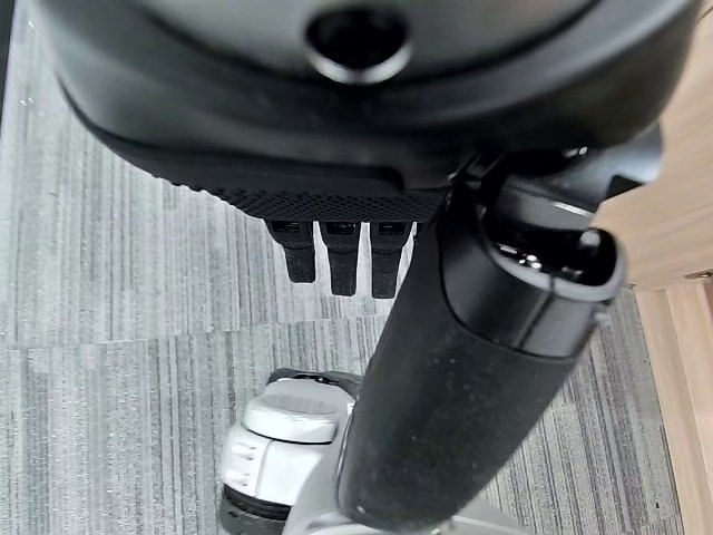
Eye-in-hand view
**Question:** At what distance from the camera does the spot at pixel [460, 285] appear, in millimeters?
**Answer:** approx. 67 millimeters

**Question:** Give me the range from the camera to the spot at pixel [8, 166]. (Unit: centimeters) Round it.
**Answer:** approx. 53 centimeters

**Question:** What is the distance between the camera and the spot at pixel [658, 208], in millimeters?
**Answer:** approx. 454 millimeters

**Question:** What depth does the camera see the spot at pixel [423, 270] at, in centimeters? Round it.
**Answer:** approx. 7 centimeters

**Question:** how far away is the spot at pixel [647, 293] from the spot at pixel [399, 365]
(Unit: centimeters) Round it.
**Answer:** approx. 88 centimeters

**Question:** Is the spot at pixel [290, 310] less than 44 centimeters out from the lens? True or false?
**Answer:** false

